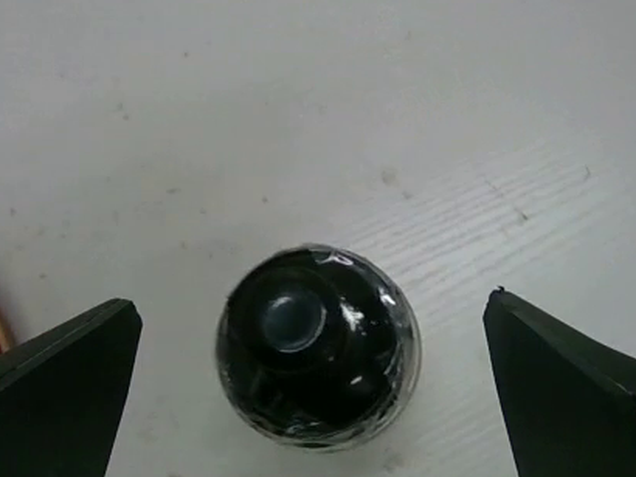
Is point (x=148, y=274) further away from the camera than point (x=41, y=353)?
Yes.
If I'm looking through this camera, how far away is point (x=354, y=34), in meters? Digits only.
0.320
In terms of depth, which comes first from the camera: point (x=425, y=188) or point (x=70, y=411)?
point (x=70, y=411)
